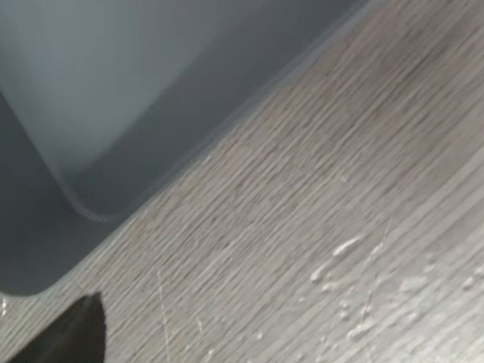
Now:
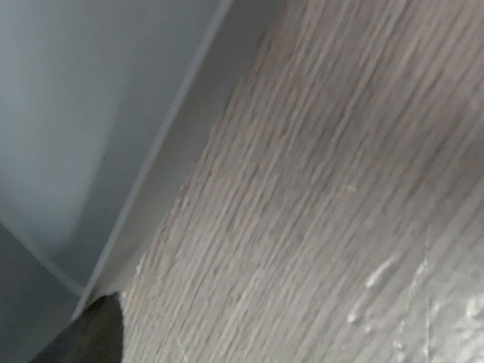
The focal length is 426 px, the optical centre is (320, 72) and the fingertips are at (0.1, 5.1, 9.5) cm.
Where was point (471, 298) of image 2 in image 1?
[406, 277]
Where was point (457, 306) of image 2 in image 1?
[395, 282]
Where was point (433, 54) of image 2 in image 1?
[427, 101]
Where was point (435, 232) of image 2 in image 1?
[393, 224]
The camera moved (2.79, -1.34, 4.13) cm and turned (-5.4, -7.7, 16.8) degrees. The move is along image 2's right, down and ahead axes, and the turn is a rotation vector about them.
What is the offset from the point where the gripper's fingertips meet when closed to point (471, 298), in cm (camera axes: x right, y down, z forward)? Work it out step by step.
In image 1: (406, 277)
Lens distortion: small
With the camera's turn undone = (406, 277) rotated by (5.4, 7.7, -16.8) degrees = (514, 196)
Parallax in y = 196 - 298 = -102 px
Pixels from centre = 196 - 72 = 124 px
Depth = (focal length * move down - pixels from centre * move ahead) / parallax = (426 * (-1.34) - 124 * 4.13) / (-102) = (-570.84 - 512.12) / (-102) = -1082.96 / (-102) = 10.6 cm
Right of the camera ≈ 3.8 cm
Down from the camera ≈ 5.2 cm
Offset = (right, down, depth) - fingertips = (3.8, 5.2, 10.6) - (0.1, 5.1, 9.5) = (3.7, 0.1, 1.1) cm
Between the fingers? maybe
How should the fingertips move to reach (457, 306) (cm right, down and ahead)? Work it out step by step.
In image 1: (395, 282)
Lens distortion: small
With the camera's turn undone = (395, 282) rotated by (5.4, 7.7, -16.8) degrees = (504, 204)
Parallax in y = 204 - 306 = -102 px
Pixels from centre = 204 - 72 = 132 px
Depth = (focal length * move down - pixels from centre * move ahead) / parallax = (426 * (-1.34) - 132 * 4.13) / (-102) = (-570.84 - 545.16) / (-102) = -1116 / (-102) = 10.9 cm
Right of the camera ≈ 3.6 cm
Down from the camera ≈ 5.5 cm
Offset = (right, down, depth) - fingertips = (3.6, 5.5, 10.9) - (0.1, 5.1, 9.5) = (3.5, 0.4, 1.4) cm
Between the fingers? maybe
